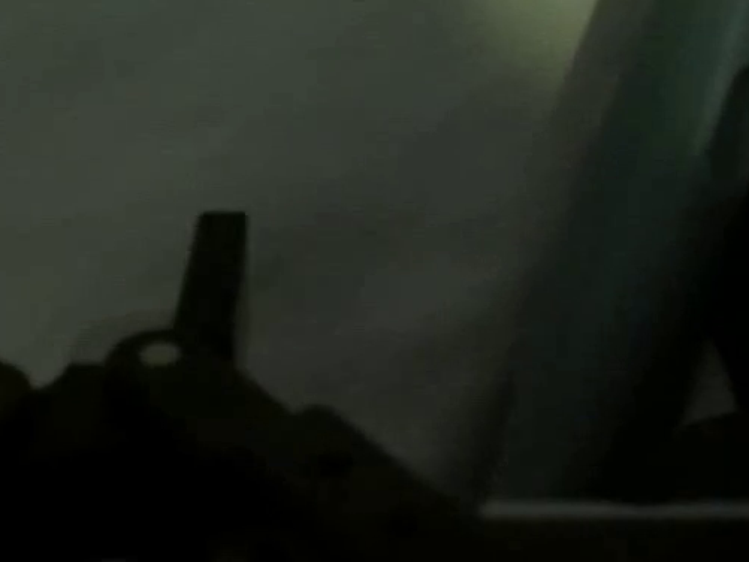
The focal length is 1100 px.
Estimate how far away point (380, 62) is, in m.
0.168
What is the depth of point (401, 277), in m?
0.175
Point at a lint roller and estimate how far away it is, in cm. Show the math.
Pixel: (636, 250)
Opposite edges: (558, 224), (716, 269)
Size in pixels = √((716 - 558)² + (269 - 224)²) = 164 px
Real size ≈ 2.5 cm
Distance = focal length · real size / size in pixels = 1100 · 2.5 / 164 = 16.8 cm
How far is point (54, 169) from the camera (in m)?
0.164
